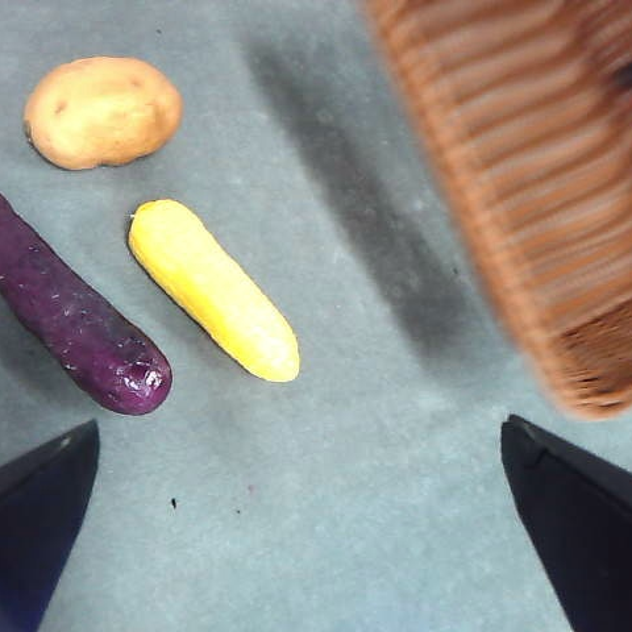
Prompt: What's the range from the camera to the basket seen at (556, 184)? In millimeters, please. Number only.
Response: 385

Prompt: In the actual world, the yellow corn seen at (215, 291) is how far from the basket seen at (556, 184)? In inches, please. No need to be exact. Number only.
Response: 9

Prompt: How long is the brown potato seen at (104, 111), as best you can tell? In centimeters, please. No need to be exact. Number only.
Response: 9

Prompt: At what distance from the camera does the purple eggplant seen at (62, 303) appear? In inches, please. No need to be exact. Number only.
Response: 12

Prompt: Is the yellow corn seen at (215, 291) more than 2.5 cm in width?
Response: yes

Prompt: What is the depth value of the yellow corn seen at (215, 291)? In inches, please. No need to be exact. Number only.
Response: 13

